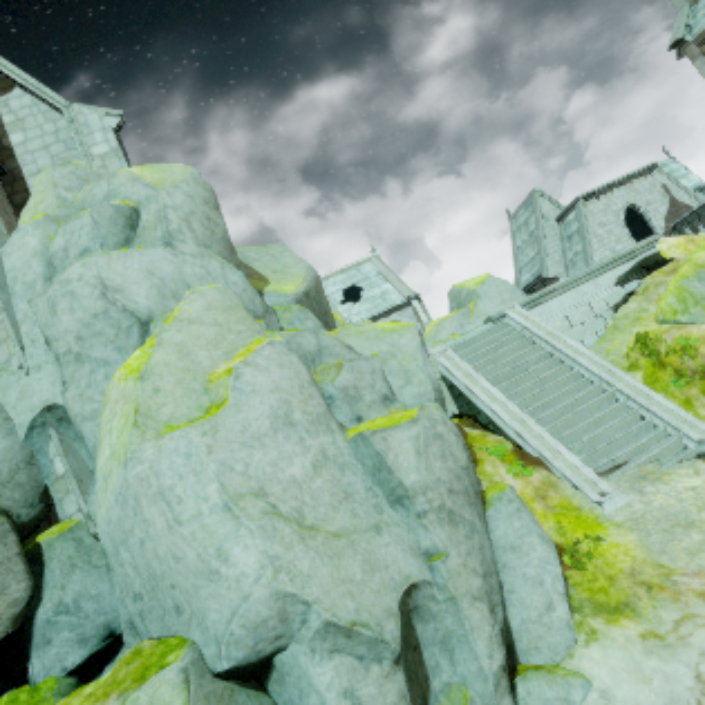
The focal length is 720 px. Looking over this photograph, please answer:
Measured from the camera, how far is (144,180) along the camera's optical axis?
14.0 meters

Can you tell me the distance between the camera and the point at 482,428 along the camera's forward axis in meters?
18.0

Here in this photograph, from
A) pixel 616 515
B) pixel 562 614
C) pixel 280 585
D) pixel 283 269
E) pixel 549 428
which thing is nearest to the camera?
pixel 280 585

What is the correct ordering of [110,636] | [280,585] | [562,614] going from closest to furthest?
1. [280,585]
2. [562,614]
3. [110,636]

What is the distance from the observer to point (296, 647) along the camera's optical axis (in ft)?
29.1

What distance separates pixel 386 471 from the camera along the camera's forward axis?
1032 cm

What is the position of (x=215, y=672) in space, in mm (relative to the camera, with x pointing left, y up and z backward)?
(1509, -3465, -8929)

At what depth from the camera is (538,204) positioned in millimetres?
45970

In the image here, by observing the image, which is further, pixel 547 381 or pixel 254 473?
pixel 547 381

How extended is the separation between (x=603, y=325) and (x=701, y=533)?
8.93 metres

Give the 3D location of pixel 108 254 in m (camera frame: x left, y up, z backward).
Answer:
(4.35, 1.84, -12.87)

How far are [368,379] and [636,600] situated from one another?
5.37 meters

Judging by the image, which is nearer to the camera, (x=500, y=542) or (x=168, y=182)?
(x=500, y=542)

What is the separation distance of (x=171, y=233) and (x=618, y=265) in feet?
46.0

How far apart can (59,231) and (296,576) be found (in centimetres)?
858

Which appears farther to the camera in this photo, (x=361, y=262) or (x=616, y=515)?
(x=361, y=262)

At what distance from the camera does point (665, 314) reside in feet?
62.4

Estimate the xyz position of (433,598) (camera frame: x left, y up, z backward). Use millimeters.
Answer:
(-1071, -3075, -10039)

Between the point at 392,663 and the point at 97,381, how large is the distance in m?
6.88

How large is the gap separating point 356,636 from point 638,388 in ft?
33.5

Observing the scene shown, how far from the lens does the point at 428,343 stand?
94.1 ft

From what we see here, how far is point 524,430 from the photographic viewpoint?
1632 cm

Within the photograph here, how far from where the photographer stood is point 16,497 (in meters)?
13.2
